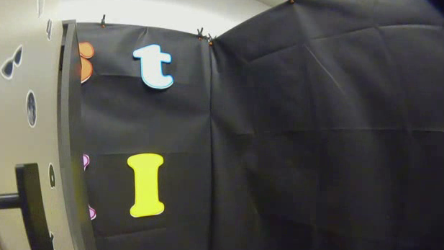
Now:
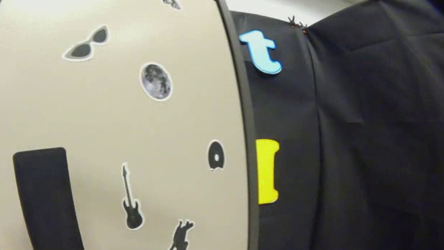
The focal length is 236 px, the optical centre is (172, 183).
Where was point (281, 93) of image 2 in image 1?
[170, 107]
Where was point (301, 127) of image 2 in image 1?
[191, 140]
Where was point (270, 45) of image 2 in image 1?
[165, 59]
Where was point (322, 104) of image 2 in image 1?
[215, 117]
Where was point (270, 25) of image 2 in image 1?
[173, 38]
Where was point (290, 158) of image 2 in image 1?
[178, 171]
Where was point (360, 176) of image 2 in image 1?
[250, 187]
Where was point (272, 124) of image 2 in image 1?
[156, 138]
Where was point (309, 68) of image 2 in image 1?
[207, 81]
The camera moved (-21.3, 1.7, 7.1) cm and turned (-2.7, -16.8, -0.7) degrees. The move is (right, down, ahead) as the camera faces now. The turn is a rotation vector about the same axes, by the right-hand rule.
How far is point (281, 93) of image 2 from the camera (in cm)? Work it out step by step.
Same point in image 1: (170, 107)
Lens distortion: too large to triangulate
Estimated depth: about 98.6 cm
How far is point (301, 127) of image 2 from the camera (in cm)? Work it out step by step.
Same point in image 1: (191, 140)
Lens distortion: too large to triangulate
Estimated depth: about 103.0 cm
